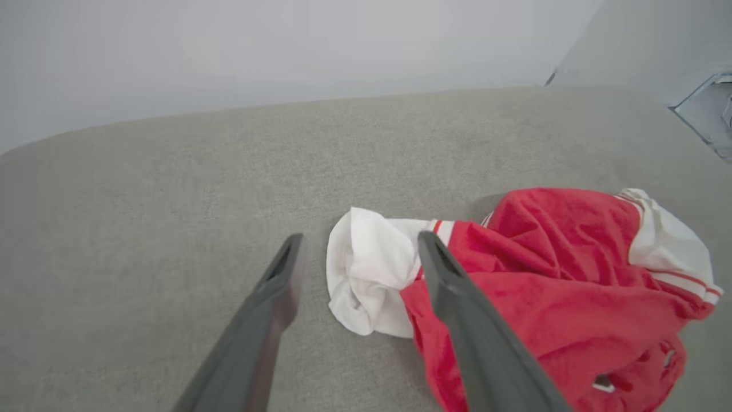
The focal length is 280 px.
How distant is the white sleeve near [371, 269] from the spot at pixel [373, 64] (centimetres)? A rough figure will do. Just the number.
40
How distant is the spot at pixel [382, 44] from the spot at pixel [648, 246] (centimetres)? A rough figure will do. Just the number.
44
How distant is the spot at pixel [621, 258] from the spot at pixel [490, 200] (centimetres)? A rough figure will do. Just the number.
13
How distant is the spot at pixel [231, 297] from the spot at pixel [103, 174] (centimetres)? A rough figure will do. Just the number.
20
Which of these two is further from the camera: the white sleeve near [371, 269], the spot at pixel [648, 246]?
spot at pixel [648, 246]
